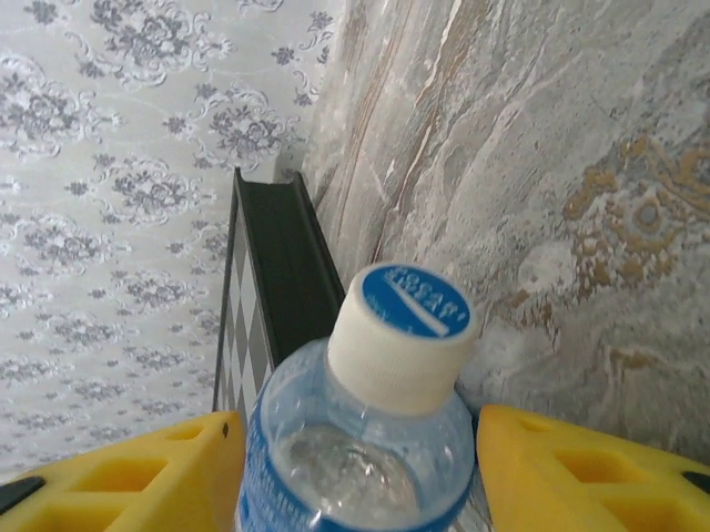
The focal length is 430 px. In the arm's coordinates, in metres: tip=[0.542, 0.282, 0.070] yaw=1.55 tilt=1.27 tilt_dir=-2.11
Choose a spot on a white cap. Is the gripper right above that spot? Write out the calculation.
White cap: pixel (403, 337)
Going straight down, the gripper lands at: (361, 430)
Offset right in the image ~ 0.012 m
Offset up in the image ~ 0.021 m
Image right, in the arm's axes = (cos(yaw), sin(yaw)) = (cos(1.55), sin(1.55)) = (0.021, 1.000)
Image up, in the arm's axes = (-sin(yaw), cos(yaw)) = (-1.000, 0.021)
Move = offset right * image right + offset up * image up = 0.012 * (0.021, 1.000) + 0.021 * (-1.000, 0.021) = (-0.021, 0.012) m
Target = tip + move = (0.542, 0.282) + (-0.021, 0.012) = (0.521, 0.294) m
Distance to move = sqrt((-0.021)**2 + 0.012**2) = 0.024 m
Lined up (within 0.02 m)? 0.024 >= 0.02, so no
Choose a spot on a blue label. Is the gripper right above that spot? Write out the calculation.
Blue label: pixel (411, 298)
Going straight down, the gripper lands at: (361, 430)
Offset right in the image ~ 0.003 m
Offset up in the image ~ 0.029 m
Image right, in the arm's axes = (cos(yaw), sin(yaw)) = (cos(1.55), sin(1.55)) = (0.021, 1.000)
Image up, in the arm's axes = (-sin(yaw), cos(yaw)) = (-1.000, 0.021)
Move = offset right * image right + offset up * image up = 0.003 * (0.021, 1.000) + 0.029 * (-1.000, 0.021) = (-0.029, 0.004) m
Target = tip + move = (0.542, 0.282) + (-0.029, 0.004) = (0.513, 0.286) m
Distance to move = sqrt((-0.029)**2 + 0.004**2) = 0.029 m
Lined up (within 0.02 m)? 0.029 >= 0.02, so no
